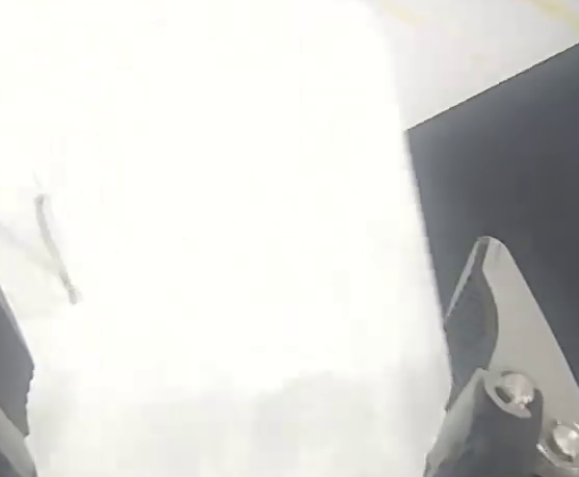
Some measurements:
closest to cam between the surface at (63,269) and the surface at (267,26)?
The surface at (63,269)
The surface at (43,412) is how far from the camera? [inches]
Approx. 12.7 in
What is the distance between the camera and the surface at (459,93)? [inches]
Approx. 89.0 in
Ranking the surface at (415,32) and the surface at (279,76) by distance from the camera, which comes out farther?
The surface at (415,32)
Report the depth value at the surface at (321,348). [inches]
Approx. 19.4 in
